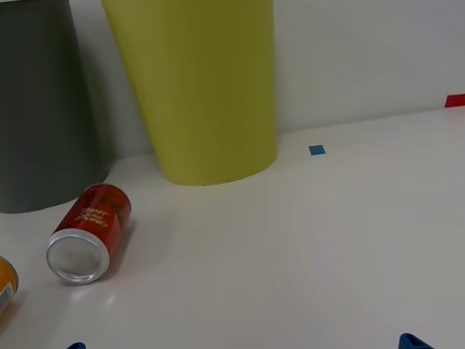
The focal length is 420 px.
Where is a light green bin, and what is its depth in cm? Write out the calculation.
Pixel: (199, 77)
Edges: (130, 83), (274, 65)
Span in the image = sqrt((274 - 130)**2 + (83 - 65)**2) = 145 px
Real span ~ 16.8 cm
Distance = focal length * real span / span in the image = 420 * 16.8 / 145 = 48.7 cm
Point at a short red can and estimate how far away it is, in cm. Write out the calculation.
Pixel: (88, 232)
Edges: (64, 217), (117, 251)
Span in the image = sqrt((117 - 64)**2 + (251 - 217)**2) = 63 px
Real span ~ 5.2 cm
Distance = focal length * real span / span in the image = 420 * 5.2 / 63 = 34.7 cm
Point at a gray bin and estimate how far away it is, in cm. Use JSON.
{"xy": [31, 120], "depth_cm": 47.8}
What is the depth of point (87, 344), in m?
0.289
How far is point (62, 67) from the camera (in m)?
0.485
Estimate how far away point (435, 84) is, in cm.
63.6
